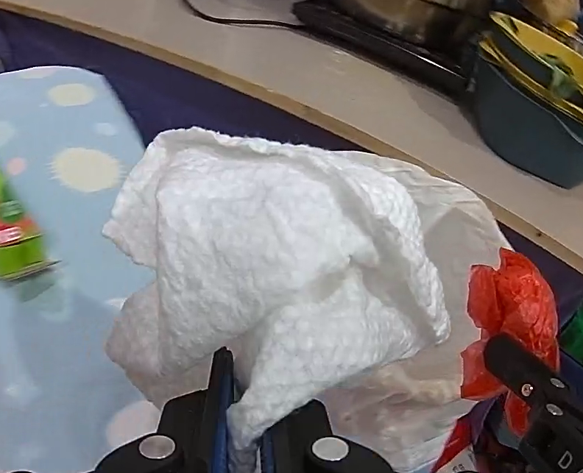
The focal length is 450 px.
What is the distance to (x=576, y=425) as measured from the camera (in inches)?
4.66

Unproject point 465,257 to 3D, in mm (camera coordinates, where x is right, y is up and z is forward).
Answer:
(175, -21, 430)

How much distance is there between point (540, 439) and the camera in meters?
0.12

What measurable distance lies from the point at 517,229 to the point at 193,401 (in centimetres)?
42.2

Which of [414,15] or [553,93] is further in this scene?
[414,15]

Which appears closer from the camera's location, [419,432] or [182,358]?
[182,358]

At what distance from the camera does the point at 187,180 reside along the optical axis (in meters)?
0.11

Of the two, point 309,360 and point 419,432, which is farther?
point 419,432

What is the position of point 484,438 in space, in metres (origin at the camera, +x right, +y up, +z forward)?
(0.429, -0.431, 0.853)

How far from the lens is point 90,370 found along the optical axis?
24.3cm

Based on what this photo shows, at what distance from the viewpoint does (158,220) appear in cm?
11.2

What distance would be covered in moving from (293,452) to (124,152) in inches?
14.51

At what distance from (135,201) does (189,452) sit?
0.08 metres

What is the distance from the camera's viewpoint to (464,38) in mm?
616

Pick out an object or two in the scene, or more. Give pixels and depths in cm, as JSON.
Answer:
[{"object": "tabletop", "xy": [65, 354], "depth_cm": 24.4}]

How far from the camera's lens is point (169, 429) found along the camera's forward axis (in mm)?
84

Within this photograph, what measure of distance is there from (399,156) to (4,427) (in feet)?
1.35

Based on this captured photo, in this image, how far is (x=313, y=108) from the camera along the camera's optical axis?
18.20 inches
